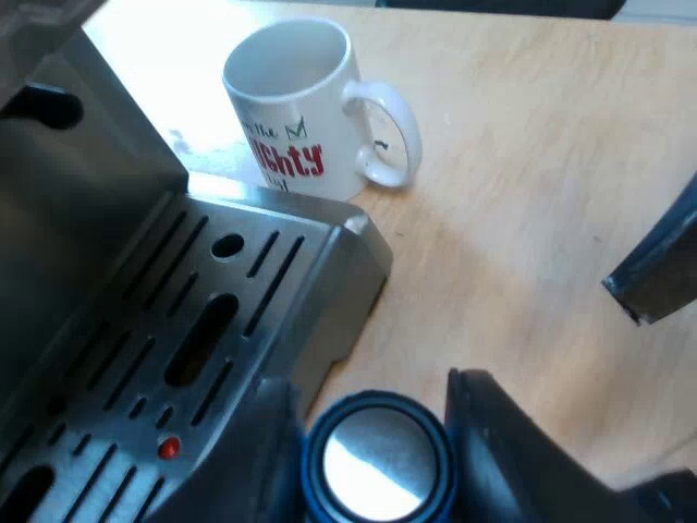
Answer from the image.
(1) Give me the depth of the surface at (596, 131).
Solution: The surface at (596, 131) has a depth from the camera of 44.0 cm.
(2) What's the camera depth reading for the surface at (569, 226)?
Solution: The camera depth at the surface at (569, 226) is 39.8 cm.
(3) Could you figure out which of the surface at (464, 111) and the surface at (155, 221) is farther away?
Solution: In this photo, of the surface at (464, 111) and the surface at (155, 221), the more distant one is the surface at (464, 111).
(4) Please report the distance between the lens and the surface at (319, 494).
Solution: Relative to the camera, the surface at (319, 494) sits at a depth of 10.3 cm.
